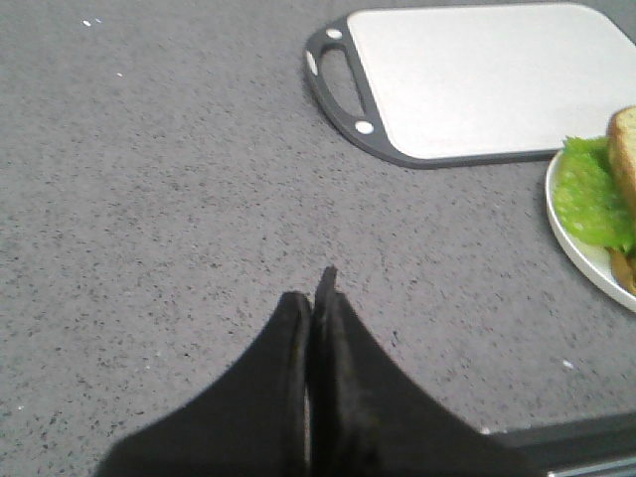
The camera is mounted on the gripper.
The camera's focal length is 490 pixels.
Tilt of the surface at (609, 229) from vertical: 61 degrees
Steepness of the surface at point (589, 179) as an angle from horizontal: 48 degrees
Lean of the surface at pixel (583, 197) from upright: 63 degrees
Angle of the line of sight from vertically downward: 38 degrees
